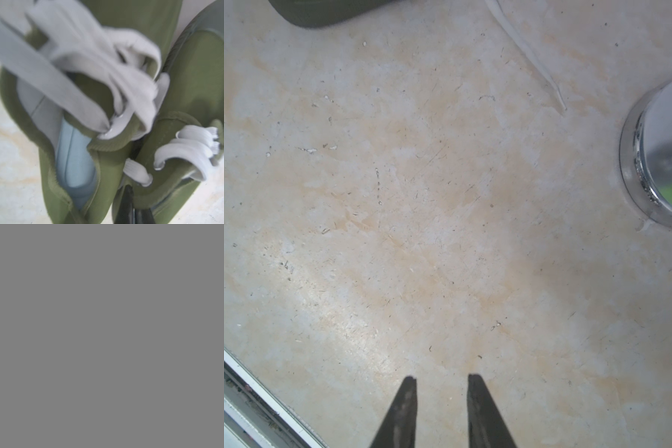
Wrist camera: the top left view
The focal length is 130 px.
Q: Can you tell me which is farther away, pixel (212, 33) or pixel (10, 160)?
A: Pixel (10, 160).
Q: Please determine how far apart pixel (10, 160) and pixel (212, 33) are. Spell it out.
A: Twenty-three centimetres.
Q: Guess how far pixel (197, 29) is from the lens. Spell it out.
A: Nine centimetres.
Q: Which is farther from the spot the photo was taken from, pixel (207, 214) or pixel (121, 204)?
A: Pixel (207, 214).
